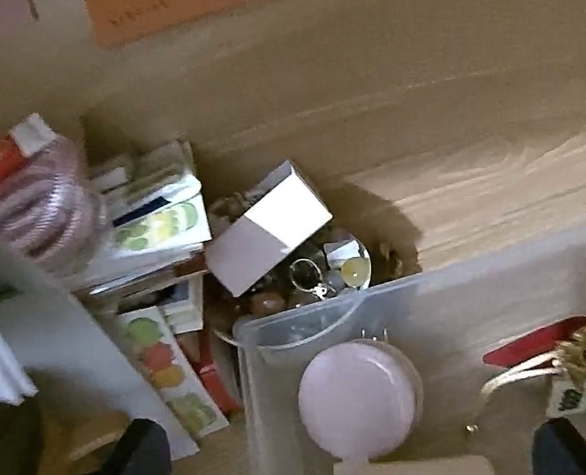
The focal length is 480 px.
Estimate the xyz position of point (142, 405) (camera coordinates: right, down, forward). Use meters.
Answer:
(-0.081, 0.086, 0.235)

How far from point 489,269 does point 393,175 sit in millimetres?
107

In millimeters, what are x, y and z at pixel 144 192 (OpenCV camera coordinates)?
(-75, -24, 236)

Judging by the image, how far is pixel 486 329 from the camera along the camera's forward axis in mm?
265

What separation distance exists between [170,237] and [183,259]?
0.048 ft

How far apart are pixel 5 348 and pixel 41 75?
0.172 metres

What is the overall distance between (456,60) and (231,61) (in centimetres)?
14.4

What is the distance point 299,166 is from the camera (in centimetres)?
29.9

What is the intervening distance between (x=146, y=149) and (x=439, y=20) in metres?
0.193

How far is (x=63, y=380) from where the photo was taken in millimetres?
208

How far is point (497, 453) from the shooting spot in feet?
0.721

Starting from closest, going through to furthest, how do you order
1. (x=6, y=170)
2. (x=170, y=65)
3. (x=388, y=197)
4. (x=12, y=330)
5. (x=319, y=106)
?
(x=12, y=330)
(x=6, y=170)
(x=170, y=65)
(x=319, y=106)
(x=388, y=197)

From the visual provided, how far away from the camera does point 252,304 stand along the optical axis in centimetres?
26.5

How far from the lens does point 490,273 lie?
23.8cm

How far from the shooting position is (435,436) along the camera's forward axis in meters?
0.238

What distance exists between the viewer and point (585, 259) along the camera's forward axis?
24.8 centimetres

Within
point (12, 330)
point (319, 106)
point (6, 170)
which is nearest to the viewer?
point (12, 330)

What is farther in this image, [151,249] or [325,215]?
[325,215]

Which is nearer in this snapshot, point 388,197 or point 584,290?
point 584,290

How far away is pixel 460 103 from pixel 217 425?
262 mm

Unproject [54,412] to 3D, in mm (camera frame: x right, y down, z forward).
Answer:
(-115, 78, 196)

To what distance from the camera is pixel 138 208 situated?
229 mm

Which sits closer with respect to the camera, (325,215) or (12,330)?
(12,330)
